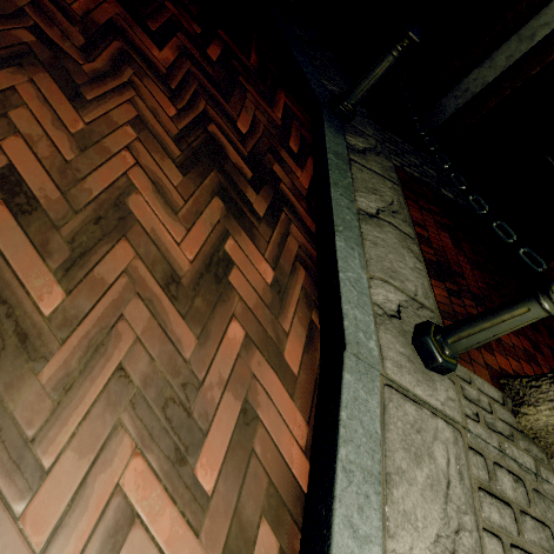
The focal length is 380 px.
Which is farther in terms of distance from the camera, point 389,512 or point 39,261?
point 389,512

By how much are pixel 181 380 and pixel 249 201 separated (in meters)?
1.17

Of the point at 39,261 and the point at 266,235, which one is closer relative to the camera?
the point at 39,261

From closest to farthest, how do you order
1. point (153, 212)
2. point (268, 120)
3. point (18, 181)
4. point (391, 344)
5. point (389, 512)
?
point (18, 181), point (389, 512), point (153, 212), point (391, 344), point (268, 120)

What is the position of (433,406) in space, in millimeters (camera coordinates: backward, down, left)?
(-2050, 664, -816)

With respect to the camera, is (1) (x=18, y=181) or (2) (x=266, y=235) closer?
(1) (x=18, y=181)

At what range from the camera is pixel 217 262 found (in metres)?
1.84

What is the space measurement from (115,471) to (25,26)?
2.13 meters

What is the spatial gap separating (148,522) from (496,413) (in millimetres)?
2125

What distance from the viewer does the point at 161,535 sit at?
3.92 ft

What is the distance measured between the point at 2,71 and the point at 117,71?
0.62 metres

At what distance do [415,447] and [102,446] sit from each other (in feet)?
4.46

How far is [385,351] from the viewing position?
2028 millimetres

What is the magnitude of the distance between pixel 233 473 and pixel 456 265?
8.90 ft

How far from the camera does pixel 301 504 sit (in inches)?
60.2

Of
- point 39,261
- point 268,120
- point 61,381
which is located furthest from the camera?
point 268,120

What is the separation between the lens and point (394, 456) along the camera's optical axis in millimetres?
1719

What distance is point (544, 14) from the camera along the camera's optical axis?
14.8 ft

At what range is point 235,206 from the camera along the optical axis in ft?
7.01

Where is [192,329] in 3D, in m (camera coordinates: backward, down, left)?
(-1.59, 0.21, 0.35)

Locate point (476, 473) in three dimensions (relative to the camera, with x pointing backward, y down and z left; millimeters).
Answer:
(-2021, 981, -1011)

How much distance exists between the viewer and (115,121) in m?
1.88

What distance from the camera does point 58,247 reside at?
1.40 meters
